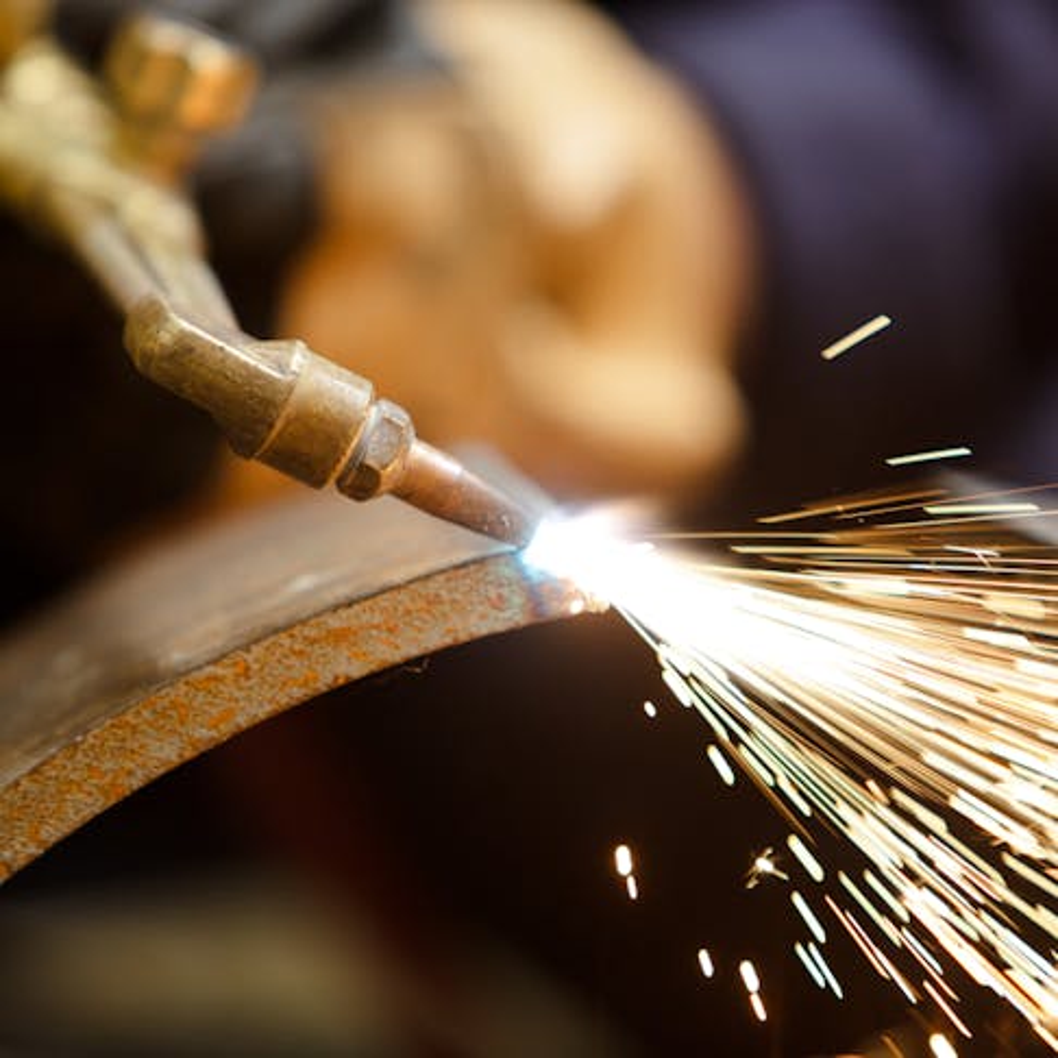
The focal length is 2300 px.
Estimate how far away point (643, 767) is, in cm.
82.9
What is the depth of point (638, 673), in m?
0.815
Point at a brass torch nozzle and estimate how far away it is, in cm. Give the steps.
Location: (312, 419)
Opposite edges: (129, 323), (530, 536)
Size in the image = sqrt((530 - 129)^2 + (536 - 323)^2) = 454 px
Actual size ≈ 12.0 cm
Distance = focal length * actual size / size in the image = 2300 * 12.0 / 454 = 60.8 cm
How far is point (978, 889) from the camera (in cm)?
76.1
